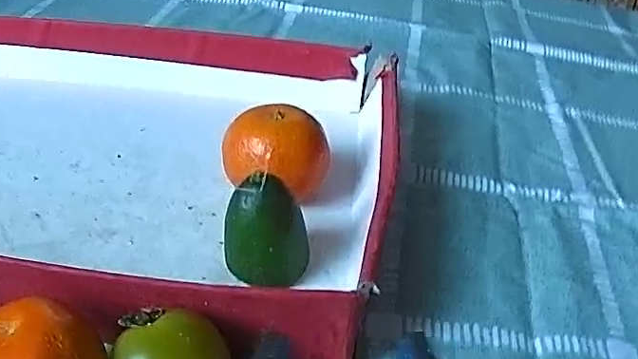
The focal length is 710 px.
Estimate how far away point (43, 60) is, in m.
0.36
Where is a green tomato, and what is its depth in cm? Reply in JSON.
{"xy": [162, 346], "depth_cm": 18.1}
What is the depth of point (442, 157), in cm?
35.0
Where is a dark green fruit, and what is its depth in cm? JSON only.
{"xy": [263, 221], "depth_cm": 24.0}
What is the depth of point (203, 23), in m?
0.48
